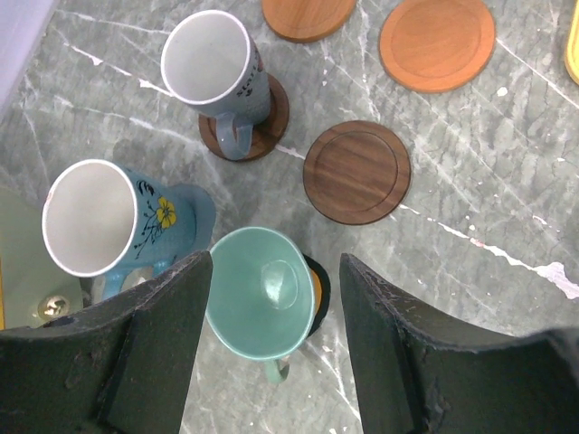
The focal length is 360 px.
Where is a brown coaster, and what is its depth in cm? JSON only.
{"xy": [437, 44], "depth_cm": 29.1}
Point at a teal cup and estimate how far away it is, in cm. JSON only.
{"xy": [262, 296], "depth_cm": 30.8}
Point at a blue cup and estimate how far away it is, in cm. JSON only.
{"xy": [113, 221], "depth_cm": 30.1}
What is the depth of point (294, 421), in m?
0.300
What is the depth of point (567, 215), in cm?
26.2
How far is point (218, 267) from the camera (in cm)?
27.4
